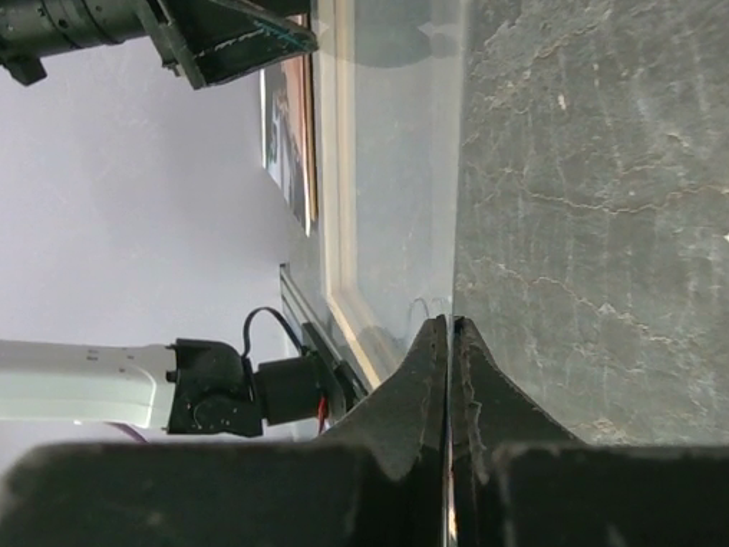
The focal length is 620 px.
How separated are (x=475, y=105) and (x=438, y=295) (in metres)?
0.108

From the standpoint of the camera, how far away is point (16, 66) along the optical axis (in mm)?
443

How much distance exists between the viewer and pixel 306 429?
2.223 feet

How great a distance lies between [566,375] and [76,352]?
1.531 feet

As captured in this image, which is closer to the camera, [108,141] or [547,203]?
[547,203]

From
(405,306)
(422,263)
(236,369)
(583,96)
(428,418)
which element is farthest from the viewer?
(236,369)

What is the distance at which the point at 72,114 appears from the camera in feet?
2.663

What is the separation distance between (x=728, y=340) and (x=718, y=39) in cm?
7.2

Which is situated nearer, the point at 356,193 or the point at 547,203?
the point at 547,203

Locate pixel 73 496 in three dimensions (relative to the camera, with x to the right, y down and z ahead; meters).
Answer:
(-0.015, 0.011, 0.035)

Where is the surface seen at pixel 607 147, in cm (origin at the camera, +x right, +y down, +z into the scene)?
(7.3, -3.8, 17.5)

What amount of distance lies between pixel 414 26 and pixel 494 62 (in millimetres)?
93

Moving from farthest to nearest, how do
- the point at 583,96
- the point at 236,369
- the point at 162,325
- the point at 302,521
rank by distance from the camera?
the point at 162,325 → the point at 236,369 → the point at 583,96 → the point at 302,521

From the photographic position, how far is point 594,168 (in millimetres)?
183

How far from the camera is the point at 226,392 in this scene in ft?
1.901

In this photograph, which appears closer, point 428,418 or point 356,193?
point 428,418

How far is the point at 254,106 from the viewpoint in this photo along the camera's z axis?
2.842 feet

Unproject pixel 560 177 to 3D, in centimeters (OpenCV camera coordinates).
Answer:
(6.7, -3.3, 20.2)

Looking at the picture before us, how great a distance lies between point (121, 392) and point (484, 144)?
1.389 ft

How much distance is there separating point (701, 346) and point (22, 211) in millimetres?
846

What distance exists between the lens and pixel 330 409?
1.998 feet

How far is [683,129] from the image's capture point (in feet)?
0.479

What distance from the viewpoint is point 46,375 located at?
21.30 inches
